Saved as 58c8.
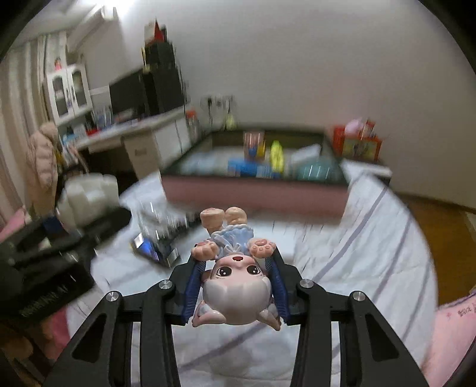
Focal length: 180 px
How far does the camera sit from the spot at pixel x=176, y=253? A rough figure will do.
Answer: 20 centimeters
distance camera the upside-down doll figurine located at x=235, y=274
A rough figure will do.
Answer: 9 centimeters
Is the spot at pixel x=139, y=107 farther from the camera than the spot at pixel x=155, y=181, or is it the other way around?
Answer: the spot at pixel x=139, y=107
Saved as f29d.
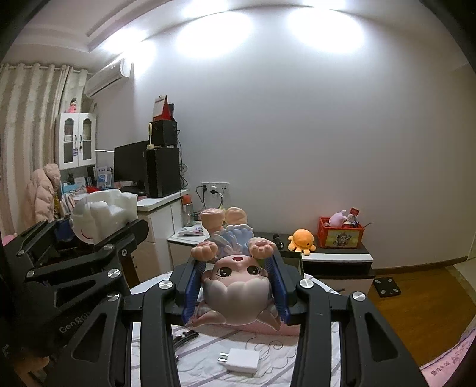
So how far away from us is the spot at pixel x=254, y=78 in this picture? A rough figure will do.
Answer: 118 centimeters
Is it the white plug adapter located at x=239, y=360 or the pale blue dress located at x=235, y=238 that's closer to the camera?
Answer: the pale blue dress
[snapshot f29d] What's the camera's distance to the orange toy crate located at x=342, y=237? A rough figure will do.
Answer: 109 centimeters
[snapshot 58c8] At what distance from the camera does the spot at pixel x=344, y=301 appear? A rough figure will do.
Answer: 6 centimeters
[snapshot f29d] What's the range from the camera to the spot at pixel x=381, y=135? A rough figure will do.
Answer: 102 centimeters
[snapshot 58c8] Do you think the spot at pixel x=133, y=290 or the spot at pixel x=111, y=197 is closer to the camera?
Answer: the spot at pixel x=111, y=197
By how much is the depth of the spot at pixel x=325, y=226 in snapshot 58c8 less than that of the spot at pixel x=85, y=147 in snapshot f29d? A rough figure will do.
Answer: 144 centimeters
